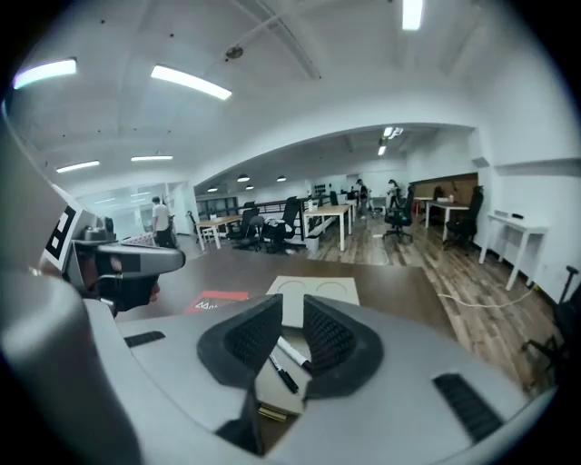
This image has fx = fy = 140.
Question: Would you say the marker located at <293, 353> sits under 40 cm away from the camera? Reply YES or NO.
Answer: YES

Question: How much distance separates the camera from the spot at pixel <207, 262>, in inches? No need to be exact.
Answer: 28 in

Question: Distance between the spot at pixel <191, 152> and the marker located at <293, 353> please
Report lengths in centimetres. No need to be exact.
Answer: 589 cm

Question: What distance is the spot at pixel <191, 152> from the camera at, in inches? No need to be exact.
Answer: 149 in

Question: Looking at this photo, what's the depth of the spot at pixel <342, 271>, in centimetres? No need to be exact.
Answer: 50 cm

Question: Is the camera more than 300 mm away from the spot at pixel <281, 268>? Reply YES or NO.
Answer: YES

